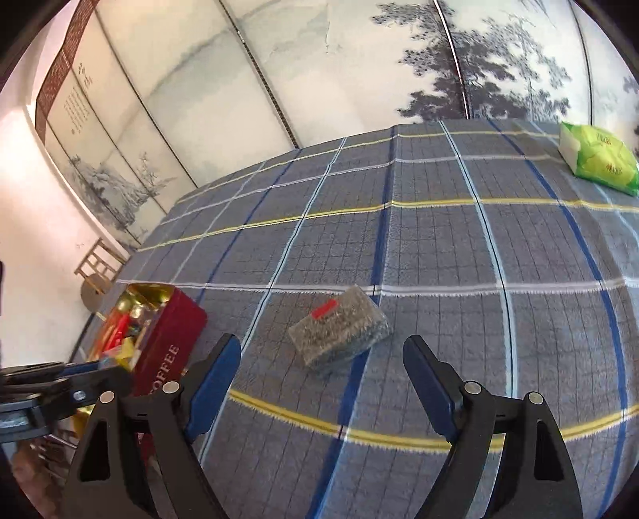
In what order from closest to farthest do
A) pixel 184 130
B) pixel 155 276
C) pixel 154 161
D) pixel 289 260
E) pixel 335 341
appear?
pixel 335 341 < pixel 289 260 < pixel 155 276 < pixel 184 130 < pixel 154 161

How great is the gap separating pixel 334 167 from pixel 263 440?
0.381m

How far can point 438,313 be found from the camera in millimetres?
155

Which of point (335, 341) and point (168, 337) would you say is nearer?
point (335, 341)

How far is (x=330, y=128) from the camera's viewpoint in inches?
23.92

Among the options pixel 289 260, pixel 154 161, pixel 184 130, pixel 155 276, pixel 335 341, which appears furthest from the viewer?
pixel 154 161

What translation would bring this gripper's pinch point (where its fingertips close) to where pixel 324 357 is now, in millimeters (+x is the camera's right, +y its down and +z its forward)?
(1, 17, 17)

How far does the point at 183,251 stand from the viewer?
1.284 feet

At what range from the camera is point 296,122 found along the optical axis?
616 mm

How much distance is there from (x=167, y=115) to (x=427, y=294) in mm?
1002

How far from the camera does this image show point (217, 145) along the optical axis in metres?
0.730

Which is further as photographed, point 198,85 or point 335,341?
point 198,85

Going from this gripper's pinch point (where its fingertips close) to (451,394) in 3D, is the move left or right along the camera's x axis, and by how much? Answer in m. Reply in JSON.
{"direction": "right", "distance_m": 0.042}

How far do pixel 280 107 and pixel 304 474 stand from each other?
2.512ft

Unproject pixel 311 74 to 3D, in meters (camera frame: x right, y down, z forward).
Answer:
(-0.023, -0.512, 0.490)

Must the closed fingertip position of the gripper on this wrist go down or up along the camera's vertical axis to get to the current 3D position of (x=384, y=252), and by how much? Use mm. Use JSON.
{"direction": "up", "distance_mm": 53}

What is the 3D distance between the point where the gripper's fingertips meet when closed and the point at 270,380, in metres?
0.072

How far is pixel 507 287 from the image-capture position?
142mm

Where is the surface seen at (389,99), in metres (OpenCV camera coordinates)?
(0.174, -0.435, 0.496)

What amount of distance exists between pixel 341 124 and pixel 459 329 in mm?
630

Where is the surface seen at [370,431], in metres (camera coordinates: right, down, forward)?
(0.029, 0.094, 0.121)

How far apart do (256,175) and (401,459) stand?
55.5cm

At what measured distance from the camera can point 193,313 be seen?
0.232 meters

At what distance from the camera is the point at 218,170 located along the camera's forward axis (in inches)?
32.04

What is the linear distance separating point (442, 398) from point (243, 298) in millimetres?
213

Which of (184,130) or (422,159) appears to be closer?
(422,159)

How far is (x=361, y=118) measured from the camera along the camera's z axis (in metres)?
0.561
